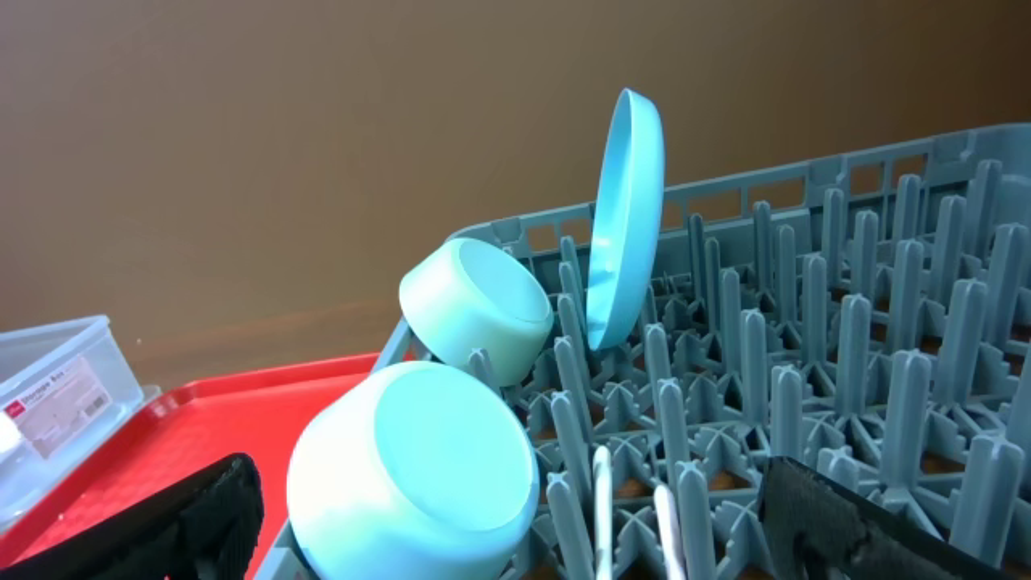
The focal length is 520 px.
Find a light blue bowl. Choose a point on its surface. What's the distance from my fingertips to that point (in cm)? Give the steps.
Where the fingertips would meet: pixel (509, 480), depth ≈ 9.5 cm
Light blue bowl: pixel (629, 211), depth ≈ 28.8 cm
Forward = object depth − fingertip depth = 28.8 − 9.5 = 19.3 cm
Right of the fingertips ≈ 6.6 cm
Down from the fingertips ≈ -7.7 cm
Straight-line distance = √(forward² + right² + down²) = √(19.3² + 6.6² + (-7.7)²) = 21.8 cm
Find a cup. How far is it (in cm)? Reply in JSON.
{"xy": [413, 480], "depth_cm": 20.3}
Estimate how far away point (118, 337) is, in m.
0.729
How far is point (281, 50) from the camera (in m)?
0.545
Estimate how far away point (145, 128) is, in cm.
59.4
